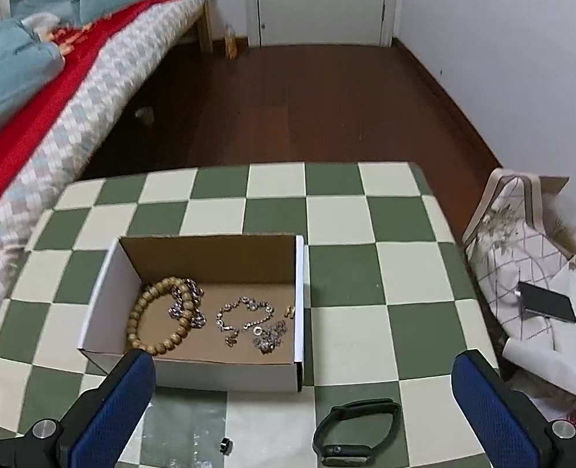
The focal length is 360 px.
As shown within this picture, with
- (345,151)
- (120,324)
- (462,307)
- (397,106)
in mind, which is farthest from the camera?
(397,106)

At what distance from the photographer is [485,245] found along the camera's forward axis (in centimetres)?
68.7

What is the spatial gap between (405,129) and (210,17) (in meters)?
1.458

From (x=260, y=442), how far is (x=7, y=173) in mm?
587

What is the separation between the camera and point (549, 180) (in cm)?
67.3

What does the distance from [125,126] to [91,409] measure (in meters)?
1.674

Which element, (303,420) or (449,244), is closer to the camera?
(303,420)

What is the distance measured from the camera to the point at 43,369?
0.296m

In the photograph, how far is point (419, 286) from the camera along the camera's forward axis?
35.6 centimetres

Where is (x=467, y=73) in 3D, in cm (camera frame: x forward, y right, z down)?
(125.0, 73.6, -67.7)

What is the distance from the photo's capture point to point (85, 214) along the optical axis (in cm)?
45.0

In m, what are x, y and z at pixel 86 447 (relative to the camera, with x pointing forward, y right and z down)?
(0.062, -0.047, 0.048)

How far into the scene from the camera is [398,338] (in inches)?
12.52

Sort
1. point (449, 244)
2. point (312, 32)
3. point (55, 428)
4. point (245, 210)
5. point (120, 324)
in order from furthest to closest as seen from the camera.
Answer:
point (312, 32) > point (245, 210) > point (449, 244) > point (120, 324) > point (55, 428)

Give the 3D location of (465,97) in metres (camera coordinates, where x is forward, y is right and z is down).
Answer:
(1.303, 0.742, -0.586)

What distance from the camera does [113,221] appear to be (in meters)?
0.438

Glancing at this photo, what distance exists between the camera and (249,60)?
76.52 inches

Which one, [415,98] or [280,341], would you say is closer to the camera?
[280,341]

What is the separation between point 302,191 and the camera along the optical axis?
46.0 cm

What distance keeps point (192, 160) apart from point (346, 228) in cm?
99.3

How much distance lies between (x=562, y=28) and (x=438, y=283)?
89.5cm

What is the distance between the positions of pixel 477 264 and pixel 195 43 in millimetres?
2177

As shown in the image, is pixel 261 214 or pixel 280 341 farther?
pixel 261 214
